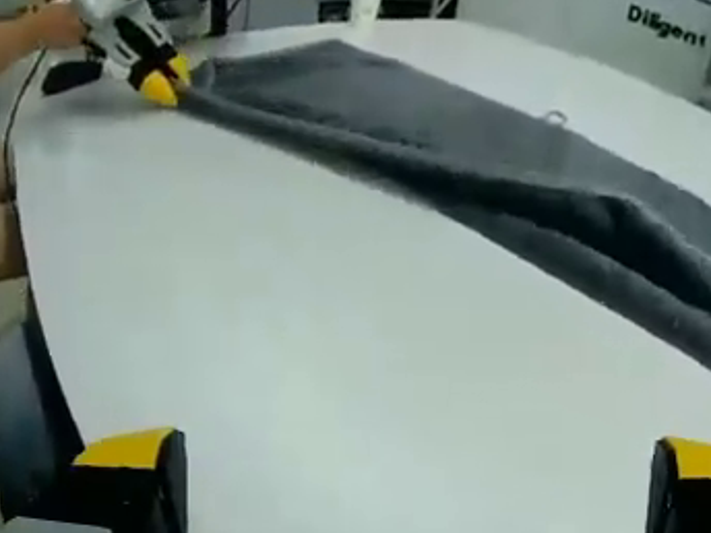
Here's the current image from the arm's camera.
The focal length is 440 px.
Estimate how far from the lens the table near x=402, y=368 is. (in millimetres) A rough figure will do. Write numbers in words.
=> one hundred ninety-one millimetres
The table near x=402, y=368 to point x=588, y=147, how far? (in millimetres) A rough figure will do. Write numbers in words.
=> three hundred thirty-seven millimetres
Going by depth from the camera, is point x=588, y=147 the nearer one relative to point x=439, y=23?
=> yes
Which one is less deep in the scene, point x=505, y=11 or point x=701, y=174?
=> point x=701, y=174
